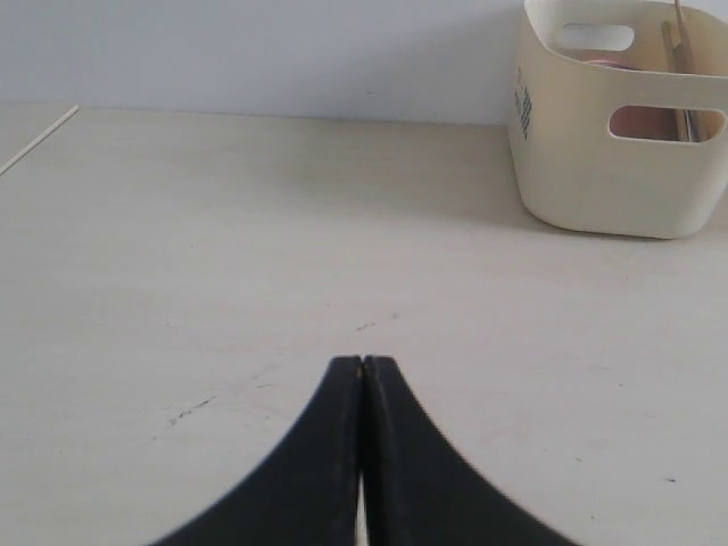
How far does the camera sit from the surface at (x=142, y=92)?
66.7 centimetres
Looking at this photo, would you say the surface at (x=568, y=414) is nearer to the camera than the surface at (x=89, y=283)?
Yes
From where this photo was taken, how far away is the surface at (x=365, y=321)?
38.7 centimetres
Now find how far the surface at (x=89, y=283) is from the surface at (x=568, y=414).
34.0 centimetres
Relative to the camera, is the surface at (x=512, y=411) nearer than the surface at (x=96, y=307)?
Yes
